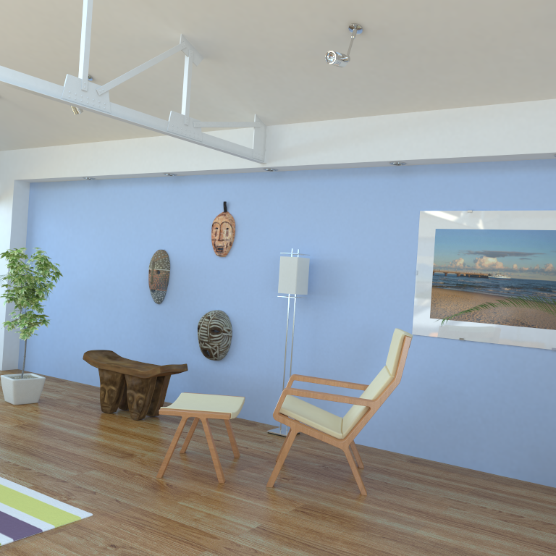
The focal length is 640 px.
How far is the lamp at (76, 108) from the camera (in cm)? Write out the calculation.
Edges: (93, 78), (73, 113)
Actual size ≈ 33.9 cm
Apparent size = sqrt((93 - 73)^2 + (113 - 78)^2) = 40 px
Distance from the camera = focal length * actual size / apparent size = 640 * 33.9 / 40 = 542.4 cm
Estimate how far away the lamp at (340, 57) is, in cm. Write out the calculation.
Edges: (361, 26), (328, 64)
Actual size ≈ 31.2 cm
Apparent size = sqrt((361 - 328)^2 + (64 - 26)^2) = 50 px
Distance from the camera = focal length * actual size / apparent size = 640 * 31.2 / 50 = 399.4 cm
